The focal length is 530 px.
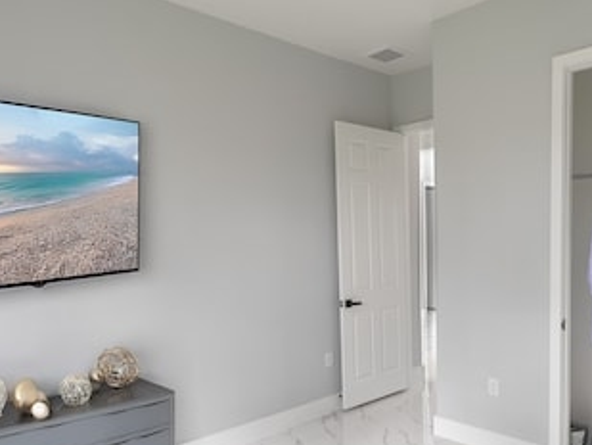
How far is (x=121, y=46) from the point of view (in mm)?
3110

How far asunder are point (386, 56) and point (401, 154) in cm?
77

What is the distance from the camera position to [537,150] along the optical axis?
2.82 m

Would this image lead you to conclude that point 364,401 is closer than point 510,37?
No

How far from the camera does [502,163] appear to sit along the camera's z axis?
3.00m

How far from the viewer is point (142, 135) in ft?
10.4

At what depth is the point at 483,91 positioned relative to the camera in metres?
3.12

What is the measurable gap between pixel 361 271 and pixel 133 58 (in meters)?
2.07

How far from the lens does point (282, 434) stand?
141 inches

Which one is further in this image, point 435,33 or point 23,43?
point 435,33

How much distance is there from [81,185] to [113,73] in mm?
660

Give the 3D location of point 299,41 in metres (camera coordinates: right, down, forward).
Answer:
(0.06, -1.22, 3.79)

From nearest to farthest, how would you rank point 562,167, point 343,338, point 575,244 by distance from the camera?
point 562,167 < point 575,244 < point 343,338

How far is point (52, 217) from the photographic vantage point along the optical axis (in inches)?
108

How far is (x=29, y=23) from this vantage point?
9.23ft

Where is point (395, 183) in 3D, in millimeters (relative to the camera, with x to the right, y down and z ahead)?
(836, -316, 4318)

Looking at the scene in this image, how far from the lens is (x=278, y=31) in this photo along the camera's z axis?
143 inches

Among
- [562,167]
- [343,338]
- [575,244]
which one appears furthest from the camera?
[343,338]

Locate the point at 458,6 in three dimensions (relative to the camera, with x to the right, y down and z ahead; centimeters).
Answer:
(99, -128, 318)

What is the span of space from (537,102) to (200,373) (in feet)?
8.29

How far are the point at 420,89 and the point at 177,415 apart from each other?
2.97m

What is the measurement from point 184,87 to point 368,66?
159 cm

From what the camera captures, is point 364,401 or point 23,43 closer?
point 23,43
